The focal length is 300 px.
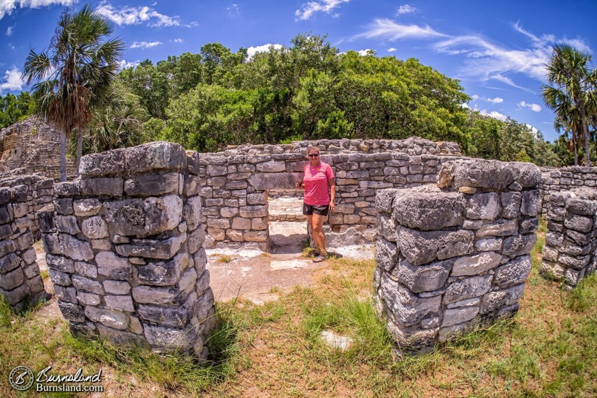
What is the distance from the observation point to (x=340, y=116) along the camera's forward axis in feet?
40.2

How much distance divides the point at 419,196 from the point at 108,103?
1386cm

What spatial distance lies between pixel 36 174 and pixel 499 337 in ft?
34.4

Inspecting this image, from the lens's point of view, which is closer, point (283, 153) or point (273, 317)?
point (273, 317)

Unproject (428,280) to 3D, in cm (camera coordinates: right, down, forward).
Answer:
(119, 75, 275)

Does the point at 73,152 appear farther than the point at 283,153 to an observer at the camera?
Yes

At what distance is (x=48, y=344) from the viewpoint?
3.15 meters

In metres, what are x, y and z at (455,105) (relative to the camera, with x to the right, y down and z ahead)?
(8.42, -5.05, 16.19)

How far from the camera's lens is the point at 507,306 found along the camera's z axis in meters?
3.25

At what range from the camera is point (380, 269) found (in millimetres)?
3428

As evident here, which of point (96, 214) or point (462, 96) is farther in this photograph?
point (462, 96)

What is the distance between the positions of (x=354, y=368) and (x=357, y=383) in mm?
136

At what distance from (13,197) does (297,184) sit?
4.34 m

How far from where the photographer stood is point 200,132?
43.1ft

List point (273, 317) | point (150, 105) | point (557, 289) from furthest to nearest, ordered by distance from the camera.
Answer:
point (150, 105) → point (557, 289) → point (273, 317)

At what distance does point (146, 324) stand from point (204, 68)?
87.0ft

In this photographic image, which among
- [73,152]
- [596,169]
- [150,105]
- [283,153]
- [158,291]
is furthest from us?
[150,105]

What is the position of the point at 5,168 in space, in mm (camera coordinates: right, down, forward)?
(-15332, -1617, 15742)

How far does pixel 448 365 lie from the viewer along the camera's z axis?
2.81 metres

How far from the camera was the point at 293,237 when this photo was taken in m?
7.13

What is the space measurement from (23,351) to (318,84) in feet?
37.7

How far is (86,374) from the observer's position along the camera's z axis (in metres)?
2.75

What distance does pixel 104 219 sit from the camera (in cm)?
265
